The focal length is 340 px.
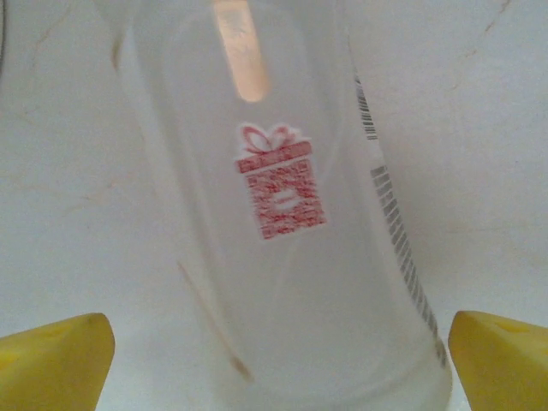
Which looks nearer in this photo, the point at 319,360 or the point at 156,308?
the point at 319,360

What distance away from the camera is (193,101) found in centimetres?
12.8

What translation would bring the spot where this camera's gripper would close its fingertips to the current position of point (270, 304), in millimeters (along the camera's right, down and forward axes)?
(-3, 3, 34)

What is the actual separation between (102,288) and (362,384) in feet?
0.397

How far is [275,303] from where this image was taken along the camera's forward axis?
0.416 feet

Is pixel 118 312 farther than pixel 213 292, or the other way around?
pixel 118 312

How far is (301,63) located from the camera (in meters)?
0.118

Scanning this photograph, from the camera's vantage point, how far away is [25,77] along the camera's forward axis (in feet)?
0.495

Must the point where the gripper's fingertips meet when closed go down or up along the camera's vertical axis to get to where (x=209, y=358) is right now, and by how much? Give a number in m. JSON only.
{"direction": "down", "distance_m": 0.033}

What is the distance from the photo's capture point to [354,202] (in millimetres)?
121

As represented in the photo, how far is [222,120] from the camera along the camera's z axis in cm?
12.5

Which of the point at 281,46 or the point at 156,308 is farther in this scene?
the point at 156,308

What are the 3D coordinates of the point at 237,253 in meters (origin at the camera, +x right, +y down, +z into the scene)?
(-0.014, 0.018, 0.127)

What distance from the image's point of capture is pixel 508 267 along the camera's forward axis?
0.397 feet

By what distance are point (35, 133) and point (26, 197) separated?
1.22 inches

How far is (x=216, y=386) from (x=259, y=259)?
69mm

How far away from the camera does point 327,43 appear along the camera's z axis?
0.119m

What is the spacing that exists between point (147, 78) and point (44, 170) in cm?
6.9

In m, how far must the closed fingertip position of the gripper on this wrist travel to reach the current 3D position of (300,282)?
0.033

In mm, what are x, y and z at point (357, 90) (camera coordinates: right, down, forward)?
(30, -42, 122)

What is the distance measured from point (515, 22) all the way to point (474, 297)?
97 mm

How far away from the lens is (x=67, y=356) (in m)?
0.076

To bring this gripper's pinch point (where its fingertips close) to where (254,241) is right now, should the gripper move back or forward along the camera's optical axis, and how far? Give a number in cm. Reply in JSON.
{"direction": "forward", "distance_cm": 3.1}

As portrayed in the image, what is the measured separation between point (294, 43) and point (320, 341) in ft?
0.358

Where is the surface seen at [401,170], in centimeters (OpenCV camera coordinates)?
(4.7, -1.3, 12.4)
